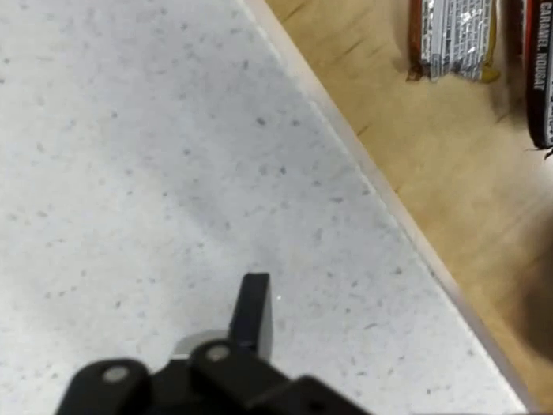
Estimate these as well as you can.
* **the point at [521, 297] vs the white counter at [43, 147] depth delta:** 13.6 cm.
* **the point at [193, 129] distance from lens:** 18.9 cm.
* **viewer distance to the point at [28, 137]:** 20.1 cm.
* **less depth (the point at [195, 199] vs the point at [453, 205]):** The point at [195, 199].
* **camera depth of the point at [32, 99]:** 19.6 cm.
* **distance the white counter at [43, 147] to the point at [193, 129]:** 5.3 cm.
* **the point at [333, 383] depth estimate:** 20.4 cm.
* **3D distance between the point at [28, 137] and the point at [333, 383]:** 13.5 cm.
